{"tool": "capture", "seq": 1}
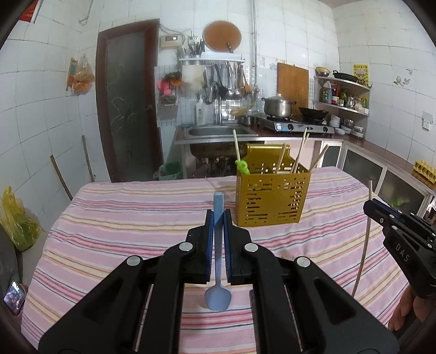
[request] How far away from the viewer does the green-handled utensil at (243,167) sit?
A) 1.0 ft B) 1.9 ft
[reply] A
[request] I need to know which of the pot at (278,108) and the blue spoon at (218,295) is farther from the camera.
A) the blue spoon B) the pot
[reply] B
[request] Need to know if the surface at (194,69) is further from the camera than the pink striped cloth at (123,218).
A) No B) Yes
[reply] B
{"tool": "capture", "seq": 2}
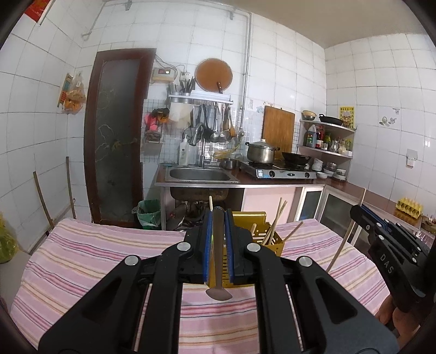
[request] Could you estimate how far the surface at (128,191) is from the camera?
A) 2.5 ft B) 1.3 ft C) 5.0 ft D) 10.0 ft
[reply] C
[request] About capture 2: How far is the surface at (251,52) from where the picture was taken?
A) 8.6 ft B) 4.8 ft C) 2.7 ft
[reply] B
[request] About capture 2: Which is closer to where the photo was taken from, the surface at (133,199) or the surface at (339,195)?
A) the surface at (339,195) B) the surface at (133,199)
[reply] A
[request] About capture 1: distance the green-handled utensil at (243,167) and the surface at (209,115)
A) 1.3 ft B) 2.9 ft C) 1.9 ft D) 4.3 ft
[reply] D
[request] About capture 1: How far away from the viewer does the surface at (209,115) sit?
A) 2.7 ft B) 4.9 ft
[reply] B
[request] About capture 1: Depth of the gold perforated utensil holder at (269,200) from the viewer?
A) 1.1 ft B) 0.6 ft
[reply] A
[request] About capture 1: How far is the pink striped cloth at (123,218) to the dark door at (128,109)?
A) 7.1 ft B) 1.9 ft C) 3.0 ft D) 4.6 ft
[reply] D
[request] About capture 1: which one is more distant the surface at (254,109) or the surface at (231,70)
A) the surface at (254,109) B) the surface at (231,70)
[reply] A
